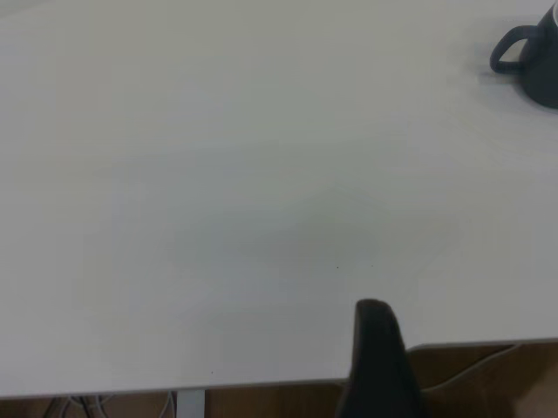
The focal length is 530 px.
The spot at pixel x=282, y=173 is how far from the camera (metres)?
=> 0.54
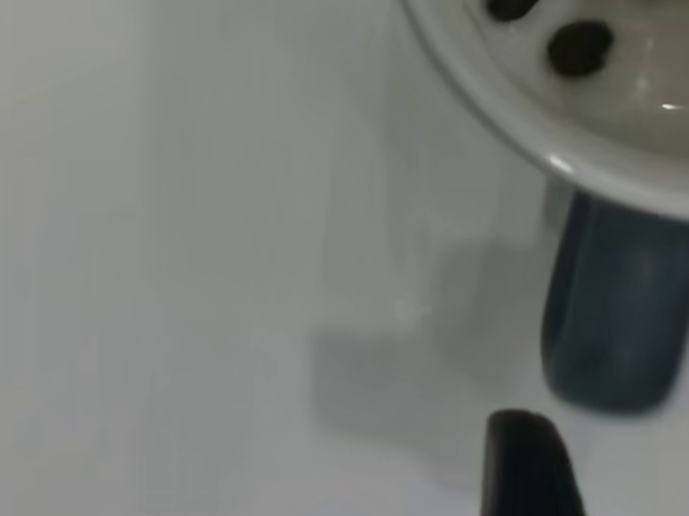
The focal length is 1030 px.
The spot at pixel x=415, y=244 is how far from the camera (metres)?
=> 0.21
